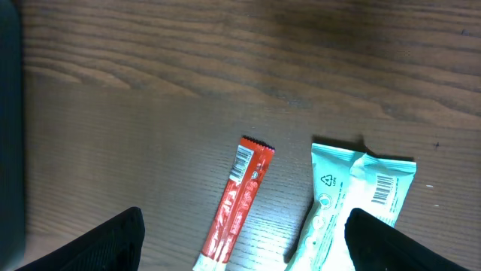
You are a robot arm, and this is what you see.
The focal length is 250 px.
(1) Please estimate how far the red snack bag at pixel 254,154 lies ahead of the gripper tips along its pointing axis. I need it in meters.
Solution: 0.125 m
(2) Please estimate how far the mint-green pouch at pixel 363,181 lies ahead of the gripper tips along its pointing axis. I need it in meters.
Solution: 0.088 m
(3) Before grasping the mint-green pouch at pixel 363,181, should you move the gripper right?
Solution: yes
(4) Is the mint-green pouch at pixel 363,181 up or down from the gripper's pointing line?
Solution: down
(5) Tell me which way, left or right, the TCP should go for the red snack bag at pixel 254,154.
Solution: right
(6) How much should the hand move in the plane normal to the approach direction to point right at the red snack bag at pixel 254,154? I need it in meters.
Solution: 0.012 m right, 0.043 m down
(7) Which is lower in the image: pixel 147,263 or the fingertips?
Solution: pixel 147,263
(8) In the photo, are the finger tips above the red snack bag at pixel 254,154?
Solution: no
